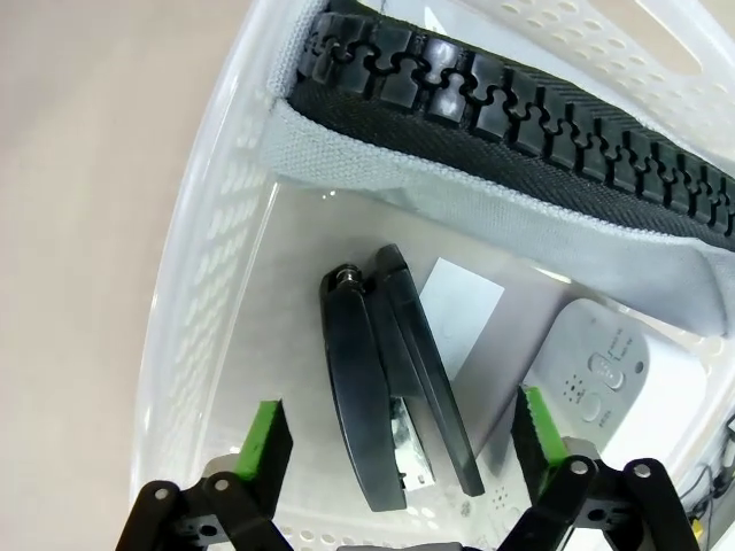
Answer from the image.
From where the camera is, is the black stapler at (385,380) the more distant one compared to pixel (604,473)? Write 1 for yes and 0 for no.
1
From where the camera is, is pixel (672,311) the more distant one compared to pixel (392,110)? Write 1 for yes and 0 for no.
1
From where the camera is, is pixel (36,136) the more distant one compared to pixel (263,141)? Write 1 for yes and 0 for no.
1
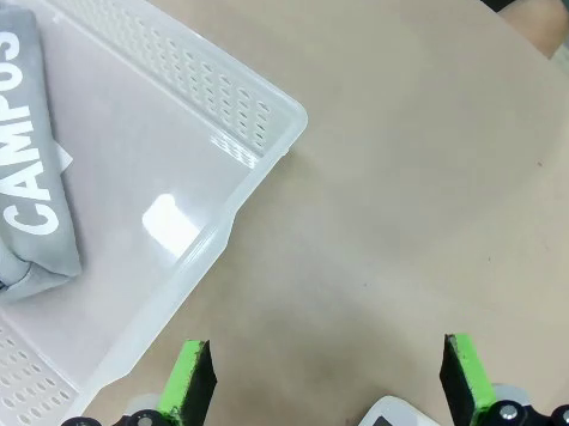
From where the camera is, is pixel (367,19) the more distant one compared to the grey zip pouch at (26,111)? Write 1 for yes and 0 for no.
1
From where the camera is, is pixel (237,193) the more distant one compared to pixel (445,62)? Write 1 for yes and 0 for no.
0
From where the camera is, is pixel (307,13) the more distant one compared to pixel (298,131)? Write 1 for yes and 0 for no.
1
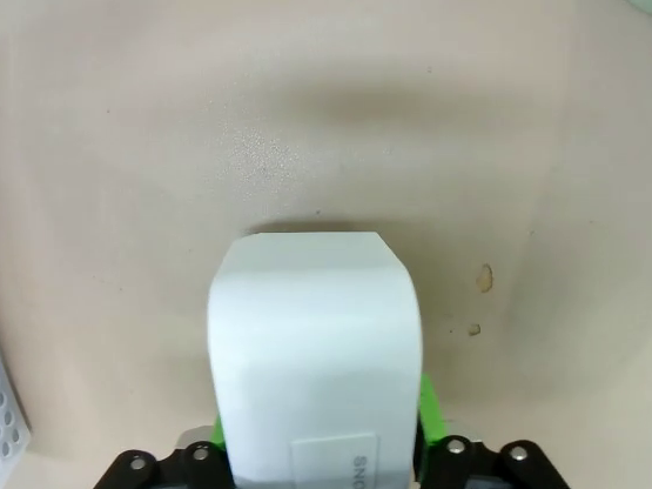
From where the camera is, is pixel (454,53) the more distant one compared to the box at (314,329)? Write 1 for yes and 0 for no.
1
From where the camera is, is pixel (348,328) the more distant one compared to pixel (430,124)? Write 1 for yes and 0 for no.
0
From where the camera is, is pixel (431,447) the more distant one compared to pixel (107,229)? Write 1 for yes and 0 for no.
0
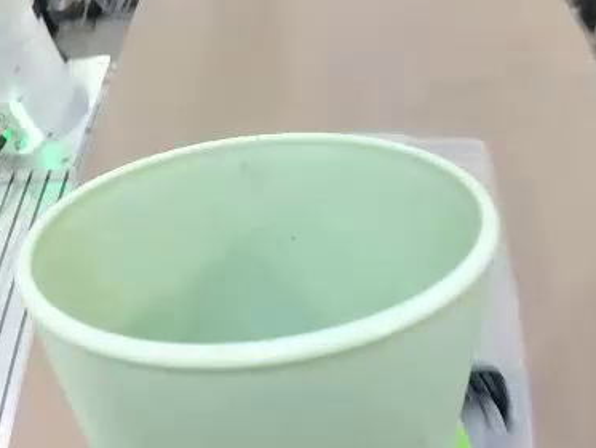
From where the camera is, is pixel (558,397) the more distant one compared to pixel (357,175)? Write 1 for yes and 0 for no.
1
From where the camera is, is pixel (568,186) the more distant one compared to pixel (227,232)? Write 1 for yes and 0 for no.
1
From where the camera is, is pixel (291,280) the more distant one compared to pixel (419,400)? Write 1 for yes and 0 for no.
1
